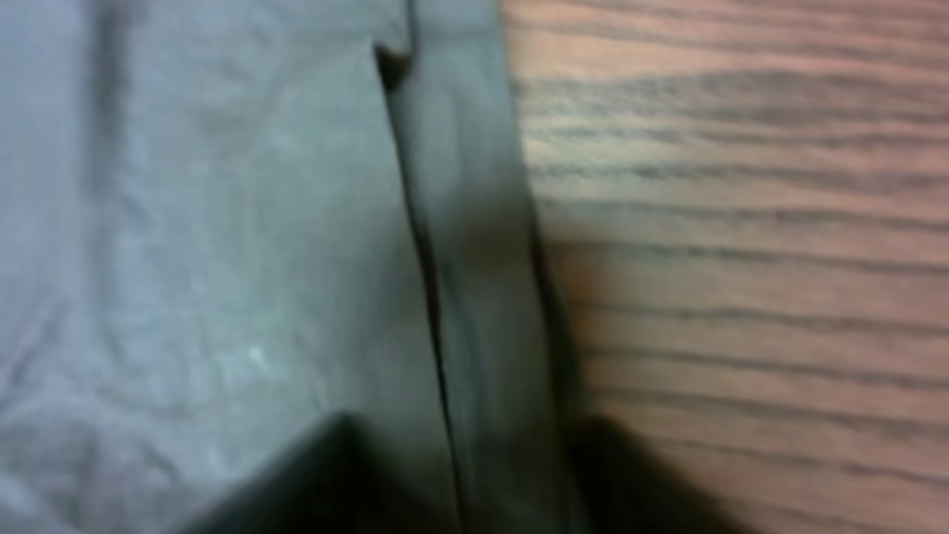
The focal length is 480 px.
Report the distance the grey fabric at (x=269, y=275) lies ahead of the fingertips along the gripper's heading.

0.025 metres.

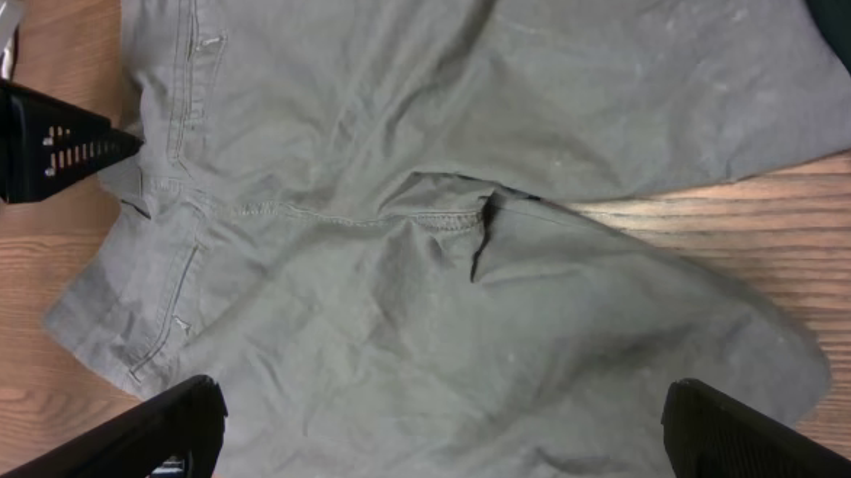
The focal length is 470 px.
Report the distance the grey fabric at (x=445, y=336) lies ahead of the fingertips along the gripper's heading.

0.181 metres.

